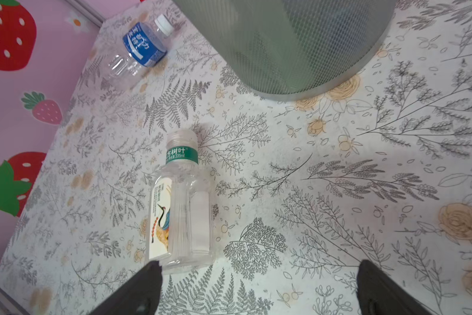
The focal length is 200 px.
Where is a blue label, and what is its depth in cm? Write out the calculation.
Location: (146, 53)
Endpoints: (132, 56), (150, 39)
Apparent span = √((150 - 132)² + (56 - 39)²) = 25 px
Physical span ≈ 4.5 cm
Depth = focal length · physical span / apparent span = 200 · 4.5 / 25 = 36.0 cm
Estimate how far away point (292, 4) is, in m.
0.144
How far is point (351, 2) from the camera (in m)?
0.159
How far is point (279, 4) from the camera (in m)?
0.142
